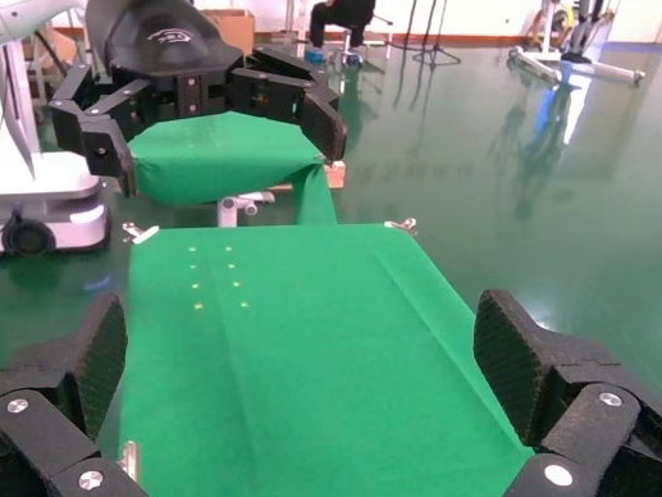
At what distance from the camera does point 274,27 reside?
4.71 m

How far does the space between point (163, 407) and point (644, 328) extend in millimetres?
1623

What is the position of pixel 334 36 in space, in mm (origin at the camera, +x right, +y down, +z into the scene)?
(17, -1792, 4847)

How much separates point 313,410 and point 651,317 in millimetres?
1547

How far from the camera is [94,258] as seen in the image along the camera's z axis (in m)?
1.80

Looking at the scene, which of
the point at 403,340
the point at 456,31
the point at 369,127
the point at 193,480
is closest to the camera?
the point at 193,480

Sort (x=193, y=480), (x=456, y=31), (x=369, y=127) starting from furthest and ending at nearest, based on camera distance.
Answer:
(x=456, y=31)
(x=369, y=127)
(x=193, y=480)

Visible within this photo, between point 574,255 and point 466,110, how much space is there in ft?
5.49

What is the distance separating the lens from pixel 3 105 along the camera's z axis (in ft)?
5.22

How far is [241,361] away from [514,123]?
305.6cm

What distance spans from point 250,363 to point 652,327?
4.985 feet

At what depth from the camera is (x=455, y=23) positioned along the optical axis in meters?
5.16

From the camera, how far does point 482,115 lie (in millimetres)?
3552

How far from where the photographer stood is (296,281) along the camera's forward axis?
0.96 metres

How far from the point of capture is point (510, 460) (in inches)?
26.20

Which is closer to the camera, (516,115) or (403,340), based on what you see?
(403,340)

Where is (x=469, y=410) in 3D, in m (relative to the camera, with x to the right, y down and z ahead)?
(0.175, 0.208, 0.730)

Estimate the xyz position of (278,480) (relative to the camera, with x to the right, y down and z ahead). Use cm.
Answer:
(-5.9, 26.0, 61.1)

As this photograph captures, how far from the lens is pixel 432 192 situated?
2590 mm

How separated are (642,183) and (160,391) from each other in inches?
105.74

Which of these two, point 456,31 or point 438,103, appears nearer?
point 438,103

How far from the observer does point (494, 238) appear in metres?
2.26

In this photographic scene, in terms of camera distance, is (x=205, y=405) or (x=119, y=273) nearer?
(x=205, y=405)
